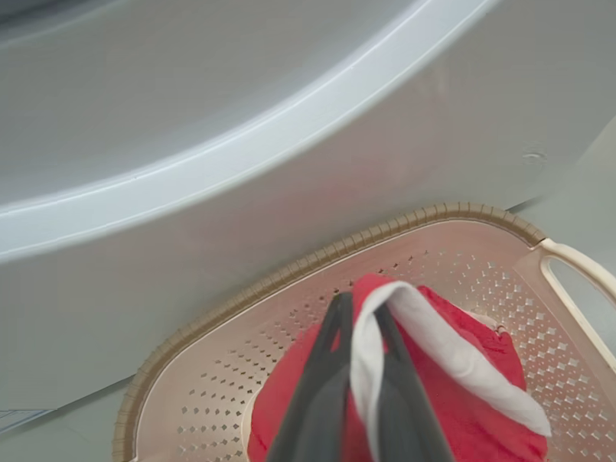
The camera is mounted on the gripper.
The spot at 276,261 sits 19.5 cm from the camera.
The depth of the spot at 391,69 is 11.5 cm.
The spot at 444,47 has a depth from the camera of 10.8 cm.
In camera coordinates, the spot at 559,118 has a depth of 16.3 cm.
The straight-line distance between the spot at 444,47 and the spot at 410,35 is 1.1 cm.
Depth-wise, of the spot at 572,105 and the spot at 151,196, the nearer is the spot at 151,196.
